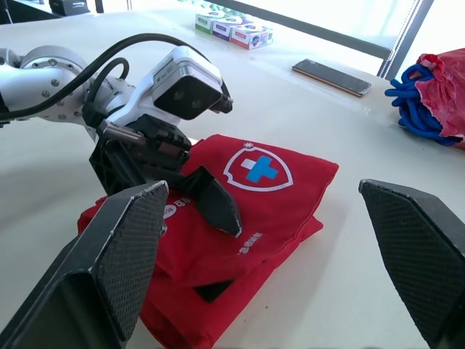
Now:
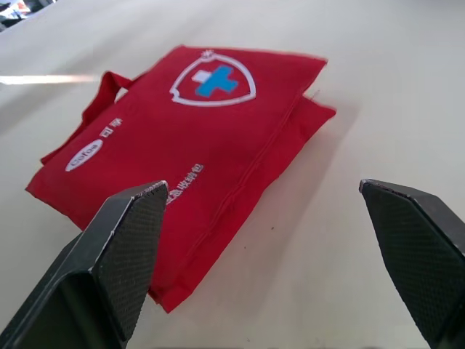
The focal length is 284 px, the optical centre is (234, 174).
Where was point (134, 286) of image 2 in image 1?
on the gripper
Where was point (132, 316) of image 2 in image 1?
on the gripper
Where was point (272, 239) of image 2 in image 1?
[272, 316]
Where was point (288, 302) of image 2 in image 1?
out of view
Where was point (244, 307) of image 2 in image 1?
out of view
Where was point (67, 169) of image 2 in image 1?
hidden
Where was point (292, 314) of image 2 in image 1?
out of view
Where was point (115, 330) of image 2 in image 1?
on the gripper
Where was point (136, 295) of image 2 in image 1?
on the gripper
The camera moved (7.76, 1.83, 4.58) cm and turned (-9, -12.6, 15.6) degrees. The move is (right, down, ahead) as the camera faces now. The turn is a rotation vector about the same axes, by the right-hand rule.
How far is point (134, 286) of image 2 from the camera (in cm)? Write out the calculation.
In image 1: it moves with the camera, so can't triangulate
Depth ≈ 7.0 cm
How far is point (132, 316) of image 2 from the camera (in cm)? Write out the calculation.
In image 1: it moves with the camera, so can't triangulate
Depth ≈ 6.9 cm
